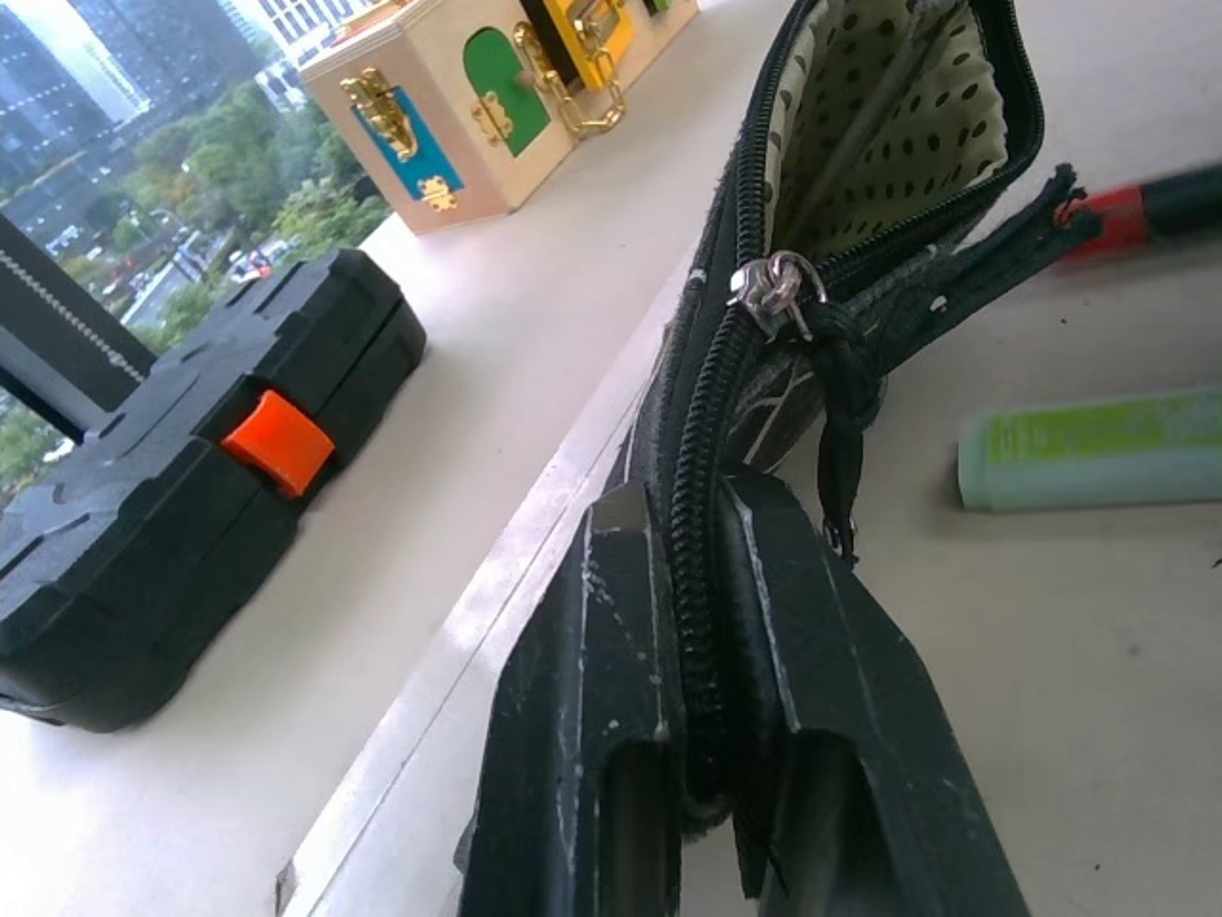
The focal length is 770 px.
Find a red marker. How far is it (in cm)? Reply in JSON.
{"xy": [1177, 205], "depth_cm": 18.3}
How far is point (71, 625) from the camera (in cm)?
23.3
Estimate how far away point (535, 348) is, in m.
0.322
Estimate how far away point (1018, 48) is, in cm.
13.9
